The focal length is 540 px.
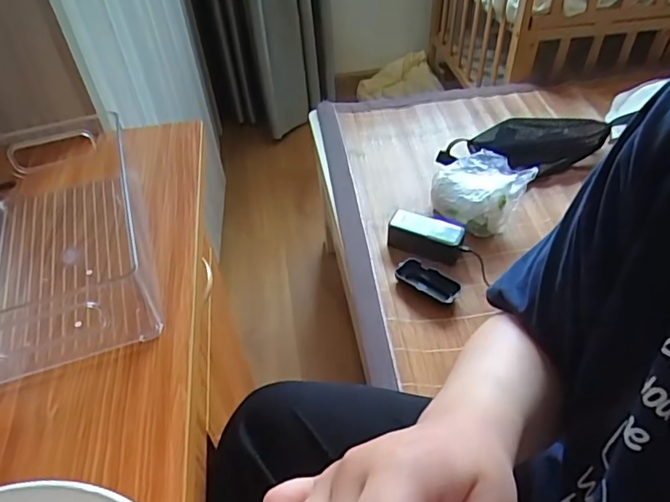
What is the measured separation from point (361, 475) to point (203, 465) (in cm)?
36.3

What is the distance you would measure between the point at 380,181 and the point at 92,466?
828 mm

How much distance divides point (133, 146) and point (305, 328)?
100.9 cm

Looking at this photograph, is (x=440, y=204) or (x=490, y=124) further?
(x=490, y=124)

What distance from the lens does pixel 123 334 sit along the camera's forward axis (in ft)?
1.43

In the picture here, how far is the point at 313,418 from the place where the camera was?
51.5 cm

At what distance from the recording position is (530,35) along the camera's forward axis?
1.21 metres

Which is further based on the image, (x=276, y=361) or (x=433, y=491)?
(x=276, y=361)

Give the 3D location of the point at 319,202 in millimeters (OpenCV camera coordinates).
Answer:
(-48, -148, 1622)

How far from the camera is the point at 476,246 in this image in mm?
951

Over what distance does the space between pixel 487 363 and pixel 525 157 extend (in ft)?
2.58

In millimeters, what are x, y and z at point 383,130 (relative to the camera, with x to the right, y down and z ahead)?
(109, -269, 1202)

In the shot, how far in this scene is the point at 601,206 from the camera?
315 mm

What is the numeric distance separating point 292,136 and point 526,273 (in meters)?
1.54

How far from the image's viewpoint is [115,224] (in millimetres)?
541

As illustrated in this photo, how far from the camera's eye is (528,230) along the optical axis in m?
0.97

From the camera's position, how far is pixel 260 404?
1.750 feet

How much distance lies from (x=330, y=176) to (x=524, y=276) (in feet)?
2.52

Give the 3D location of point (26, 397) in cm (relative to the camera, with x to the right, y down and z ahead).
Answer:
(-23.3, 11.1, 40.6)

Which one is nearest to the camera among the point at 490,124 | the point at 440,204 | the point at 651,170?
the point at 651,170

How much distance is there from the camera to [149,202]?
570 millimetres

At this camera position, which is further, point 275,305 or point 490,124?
point 275,305

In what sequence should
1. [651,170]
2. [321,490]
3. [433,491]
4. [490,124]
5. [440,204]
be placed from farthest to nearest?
[490,124]
[440,204]
[651,170]
[321,490]
[433,491]
